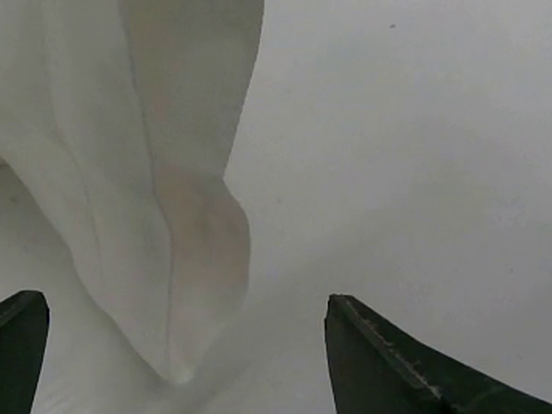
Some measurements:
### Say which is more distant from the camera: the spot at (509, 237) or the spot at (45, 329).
The spot at (509, 237).

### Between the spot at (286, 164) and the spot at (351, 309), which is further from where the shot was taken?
The spot at (286, 164).

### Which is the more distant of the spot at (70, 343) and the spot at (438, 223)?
The spot at (438, 223).

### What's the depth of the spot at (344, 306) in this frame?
13.3 cm.

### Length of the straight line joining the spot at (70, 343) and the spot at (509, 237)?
25.9 cm.

